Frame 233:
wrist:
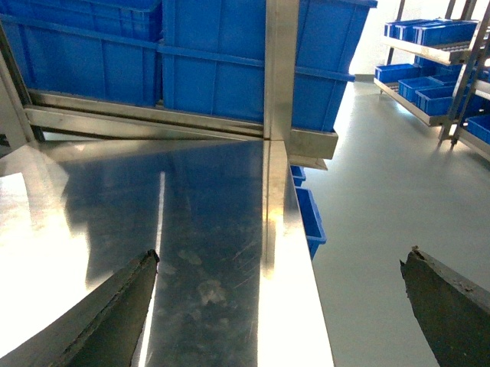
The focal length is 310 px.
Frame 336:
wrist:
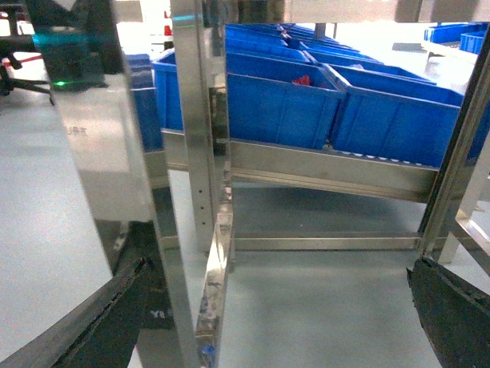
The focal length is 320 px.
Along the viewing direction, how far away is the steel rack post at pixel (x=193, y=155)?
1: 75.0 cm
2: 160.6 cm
1

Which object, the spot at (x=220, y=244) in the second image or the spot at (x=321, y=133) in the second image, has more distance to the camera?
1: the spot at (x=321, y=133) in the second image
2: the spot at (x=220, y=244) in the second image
1

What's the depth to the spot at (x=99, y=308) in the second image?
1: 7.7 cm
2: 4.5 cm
1

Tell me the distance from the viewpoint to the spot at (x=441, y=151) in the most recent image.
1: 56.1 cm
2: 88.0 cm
2

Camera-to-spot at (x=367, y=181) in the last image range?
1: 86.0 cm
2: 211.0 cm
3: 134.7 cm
1

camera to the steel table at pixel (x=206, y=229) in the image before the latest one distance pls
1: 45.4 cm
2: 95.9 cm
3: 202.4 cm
1

